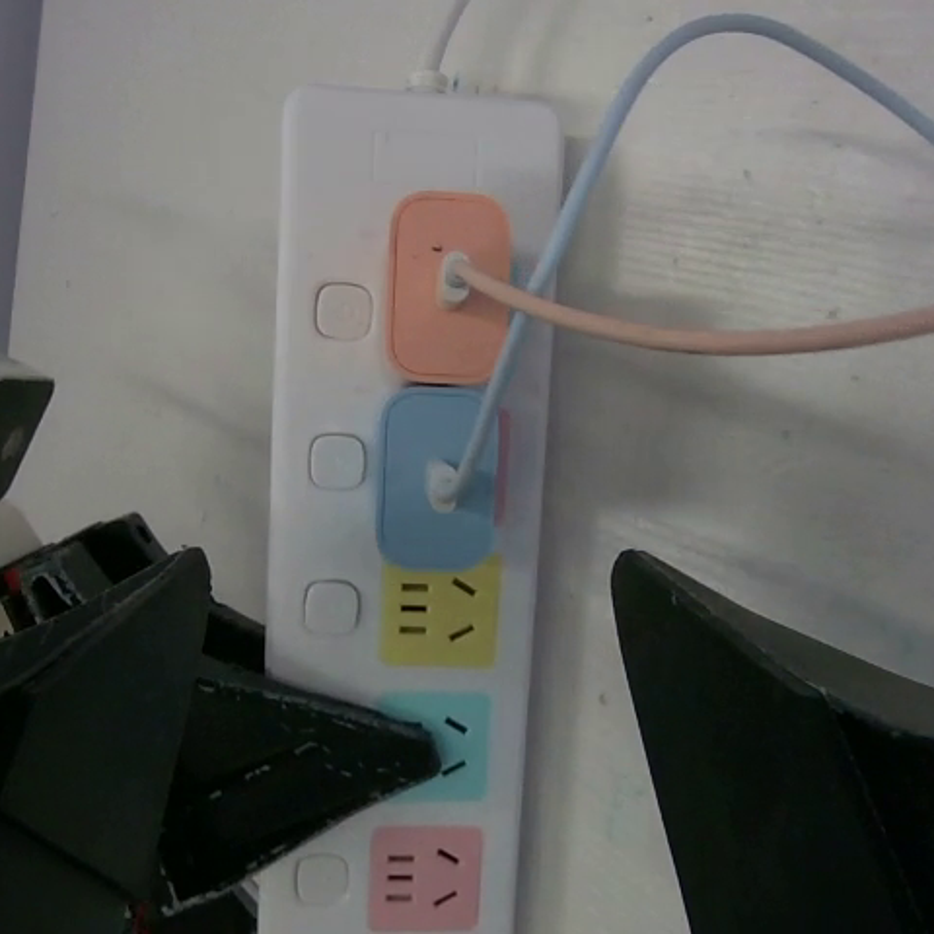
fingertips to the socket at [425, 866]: 12.6 centimetres.
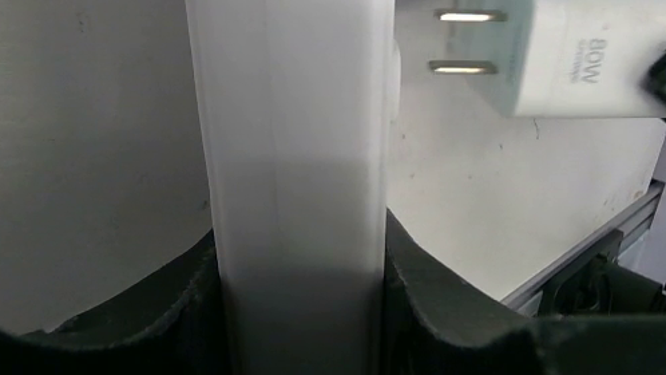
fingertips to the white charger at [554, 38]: 7.8 centimetres.
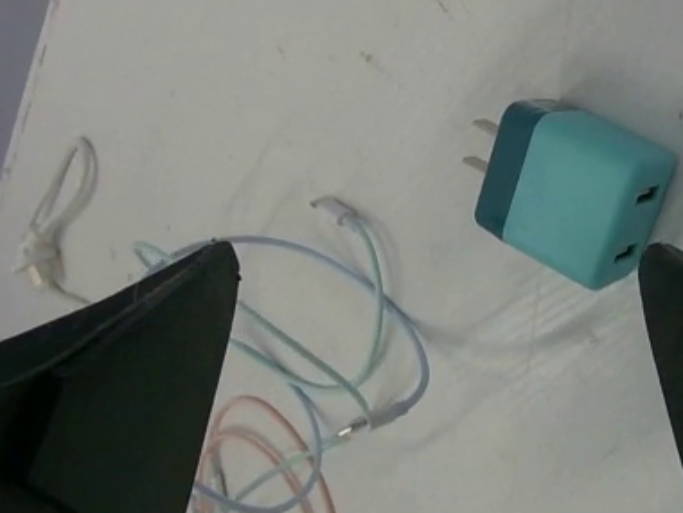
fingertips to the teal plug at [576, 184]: 5.6 centimetres.
